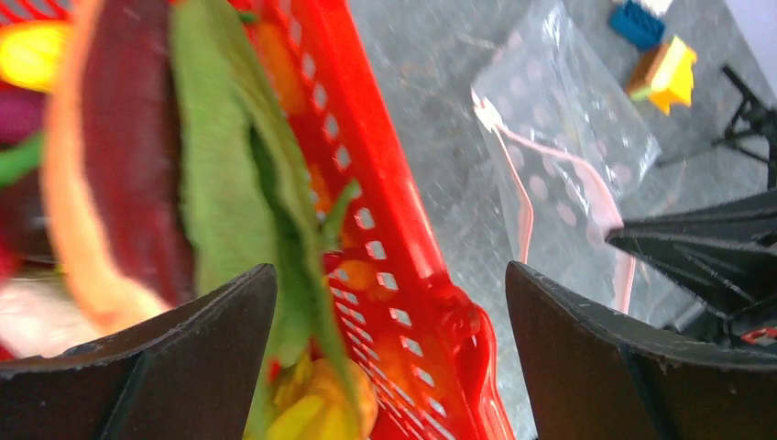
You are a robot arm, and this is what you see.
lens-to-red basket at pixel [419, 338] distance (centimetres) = 17.7
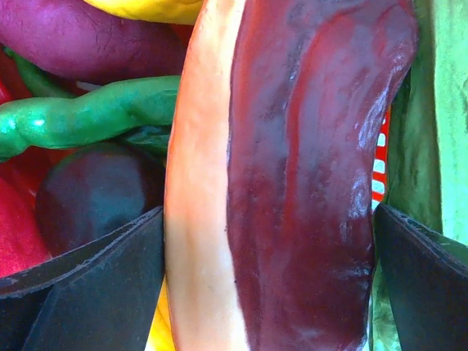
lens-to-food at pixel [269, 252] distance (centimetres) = 11.8
